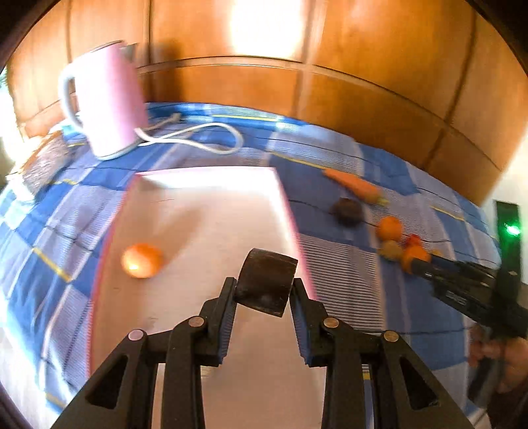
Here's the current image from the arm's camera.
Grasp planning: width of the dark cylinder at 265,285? Close to 28 millimeters.
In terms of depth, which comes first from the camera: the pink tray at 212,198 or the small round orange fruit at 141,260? The closer one is the small round orange fruit.
